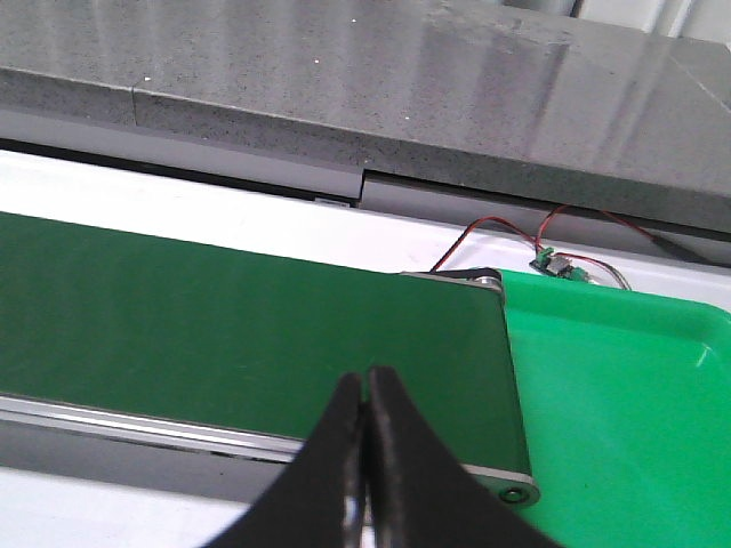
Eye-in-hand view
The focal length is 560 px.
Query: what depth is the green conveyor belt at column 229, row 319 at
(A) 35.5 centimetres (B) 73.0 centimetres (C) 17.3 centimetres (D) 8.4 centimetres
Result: (A)
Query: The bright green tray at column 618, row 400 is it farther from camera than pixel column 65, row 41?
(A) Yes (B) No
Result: (B)
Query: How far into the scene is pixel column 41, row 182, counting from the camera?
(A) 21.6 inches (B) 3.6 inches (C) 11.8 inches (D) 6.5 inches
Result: (A)
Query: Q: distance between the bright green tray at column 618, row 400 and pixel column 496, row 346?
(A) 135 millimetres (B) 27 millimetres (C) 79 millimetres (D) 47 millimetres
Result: (A)
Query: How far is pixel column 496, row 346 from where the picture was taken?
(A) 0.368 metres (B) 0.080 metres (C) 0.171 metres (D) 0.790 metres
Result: (A)
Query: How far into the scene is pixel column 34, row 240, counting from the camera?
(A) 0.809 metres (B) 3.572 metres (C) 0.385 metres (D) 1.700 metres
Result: (C)
